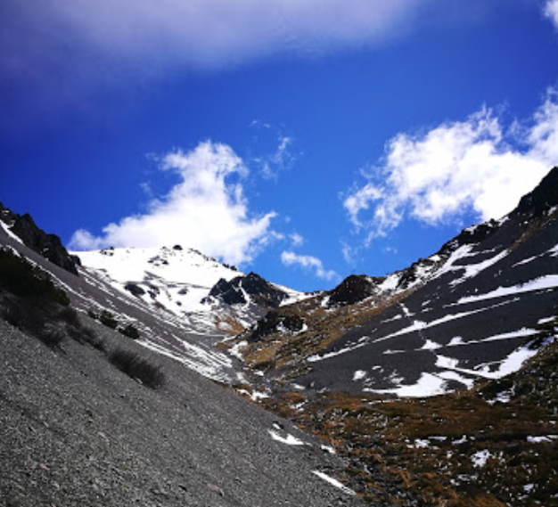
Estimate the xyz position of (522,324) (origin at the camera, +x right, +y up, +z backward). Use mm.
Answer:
(51456, -15051, -78875)

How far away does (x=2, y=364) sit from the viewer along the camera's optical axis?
16.0 metres

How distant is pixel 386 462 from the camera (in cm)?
3331

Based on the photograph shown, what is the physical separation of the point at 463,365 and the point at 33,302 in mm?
72566

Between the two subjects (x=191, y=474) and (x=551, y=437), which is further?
(x=551, y=437)

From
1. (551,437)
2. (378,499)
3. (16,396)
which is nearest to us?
(16,396)

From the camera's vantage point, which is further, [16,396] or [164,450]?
[164,450]

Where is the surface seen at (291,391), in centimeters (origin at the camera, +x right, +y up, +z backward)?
(272, -2912, -7875)

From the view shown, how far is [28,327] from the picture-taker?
22531 mm

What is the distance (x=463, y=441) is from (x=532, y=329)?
5184 centimetres

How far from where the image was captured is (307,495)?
2138 centimetres

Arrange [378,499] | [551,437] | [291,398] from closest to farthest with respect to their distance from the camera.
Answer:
[378,499] → [551,437] → [291,398]

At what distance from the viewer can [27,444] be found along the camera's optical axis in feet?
36.2

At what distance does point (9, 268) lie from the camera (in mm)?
26953

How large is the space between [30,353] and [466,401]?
53244 mm

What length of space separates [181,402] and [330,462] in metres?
13.6

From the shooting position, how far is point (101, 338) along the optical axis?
3322 centimetres

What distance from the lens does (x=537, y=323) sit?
251 ft

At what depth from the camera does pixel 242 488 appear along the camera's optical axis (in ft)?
58.7

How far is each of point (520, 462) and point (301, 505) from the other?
18.3 m

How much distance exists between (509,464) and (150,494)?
27182mm

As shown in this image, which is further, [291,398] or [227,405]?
[291,398]

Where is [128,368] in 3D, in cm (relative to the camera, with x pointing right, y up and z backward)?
(-1135, -869, -2823)
